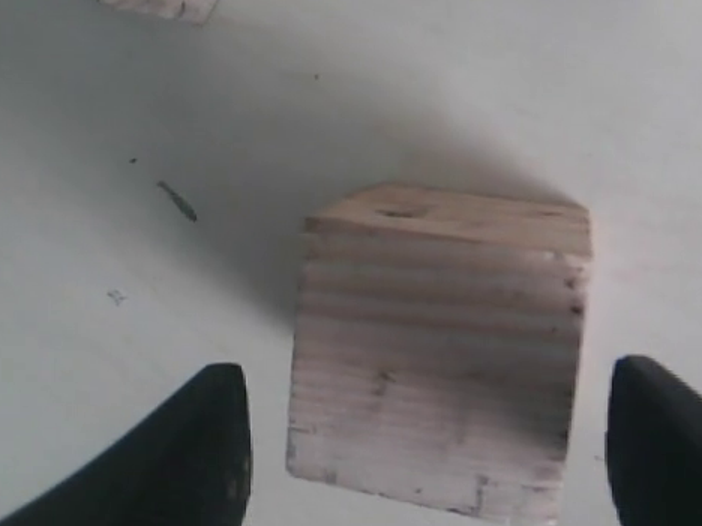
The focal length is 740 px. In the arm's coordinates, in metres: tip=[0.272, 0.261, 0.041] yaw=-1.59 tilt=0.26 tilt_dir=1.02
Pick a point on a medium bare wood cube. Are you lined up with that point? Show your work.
Medium bare wood cube: pixel (437, 358)
Where the gripper would land: (437, 392)
Offset right in the picture ~ 0.000 m
Offset up in the picture ~ 0.006 m
Picture right, in the arm's axes = (cos(yaw), sin(yaw)) = (cos(-1.59), sin(-1.59)) = (-0.019, -1.000)
Picture up, in the arm's axes = (-sin(yaw), cos(yaw)) = (1.000, -0.019)
Move = offset right * picture right + offset up * picture up = 0.000 * (-0.019, -1.000) + 0.006 * (1.000, -0.019) = (0.006, 0.000) m
New position = tip + move = (0.272, 0.261) + (0.006, 0.000) = (0.278, 0.261) m
Distance to move = sqrt(0.006**2 + 0.000**2) = 0.006 m
Lined up (within 0.02 m)? 0.006 < 0.02, so yes
